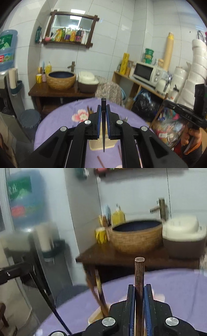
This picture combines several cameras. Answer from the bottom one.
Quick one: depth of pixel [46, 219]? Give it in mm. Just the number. 1160
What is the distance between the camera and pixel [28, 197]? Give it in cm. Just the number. 98.2
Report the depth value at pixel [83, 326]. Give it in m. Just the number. 0.523
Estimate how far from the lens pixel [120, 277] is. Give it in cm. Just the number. 129.3
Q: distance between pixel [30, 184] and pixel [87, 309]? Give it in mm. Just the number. 858
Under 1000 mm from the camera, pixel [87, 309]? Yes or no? Yes.
